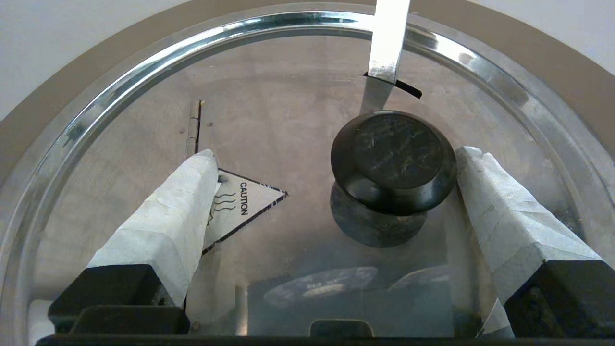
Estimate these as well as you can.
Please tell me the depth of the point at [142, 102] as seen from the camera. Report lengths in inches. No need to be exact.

7 inches, roughly.

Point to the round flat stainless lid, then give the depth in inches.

[288, 120], 6 inches

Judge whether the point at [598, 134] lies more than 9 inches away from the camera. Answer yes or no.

No.

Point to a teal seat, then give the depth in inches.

I'd need a view that shows the teal seat, and this one doesn't.

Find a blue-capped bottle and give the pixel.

I'd need a view that shows the blue-capped bottle, and this one doesn't.

